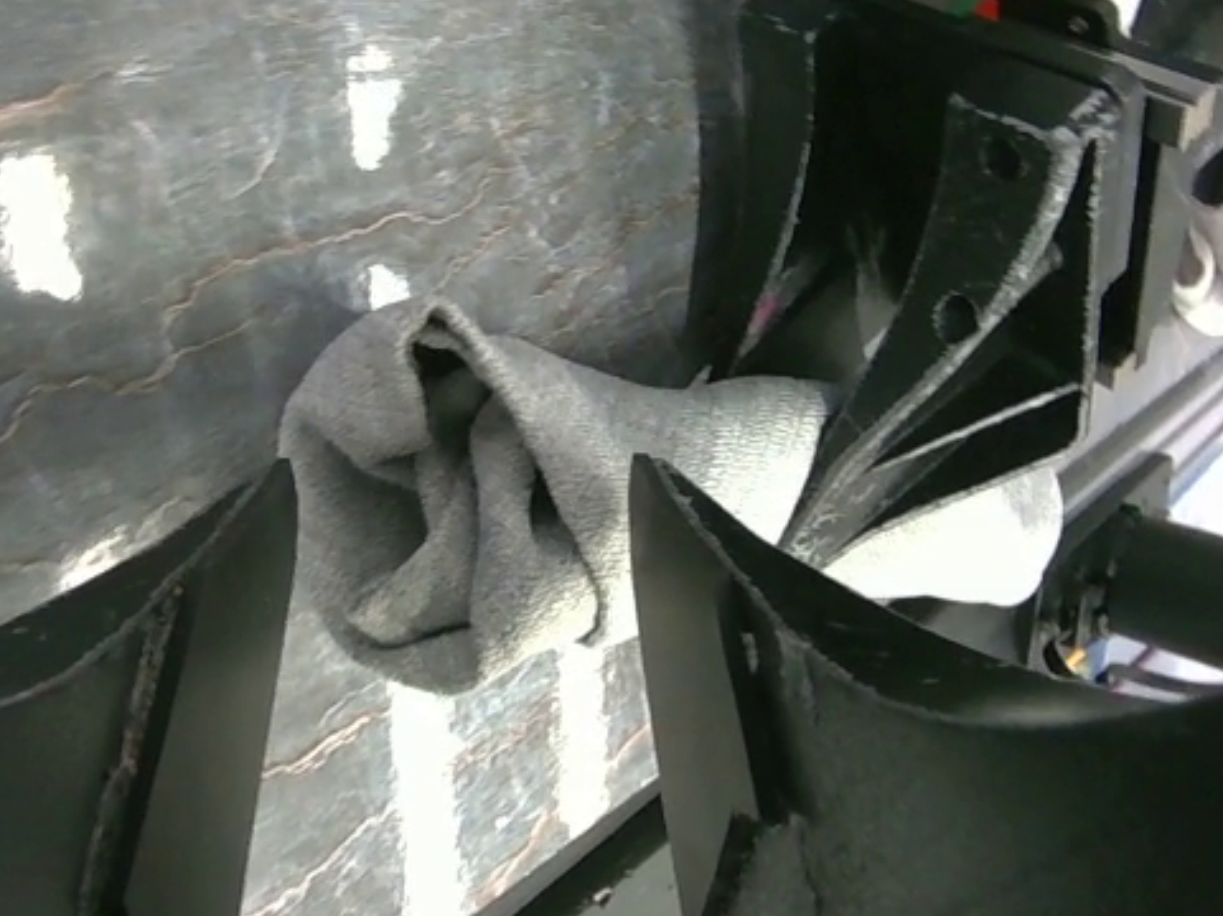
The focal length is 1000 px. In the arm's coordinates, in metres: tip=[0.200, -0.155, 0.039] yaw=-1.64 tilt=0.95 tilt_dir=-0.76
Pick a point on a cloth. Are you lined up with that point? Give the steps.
Cloth: at (461, 456)
Where the gripper would land if lowered vertically: (366, 450)
Error right in the picture ≈ 0.016 m
Error up in the picture ≈ -0.003 m
Picture right, in the arm's axes = (cos(yaw), sin(yaw)) = (cos(-1.64), sin(-1.64)) = (-0.069, -0.998)
Picture up, in the arm's axes = (-sin(yaw), cos(yaw)) = (0.998, -0.069)
Move = error right × picture right + error up × picture up = 0.016 × (-0.069, -0.998) + (-0.003) × (0.998, -0.069) = (-0.004, -0.016) m
Goal = tip + move = (0.200, -0.155) + (-0.004, -0.016) = (0.196, -0.171) m
Length of the move = √((-0.004)² + (-0.016)²) = 0.016 m
Lined up (within 0.02 m)? 0.016 < 0.02, so yes
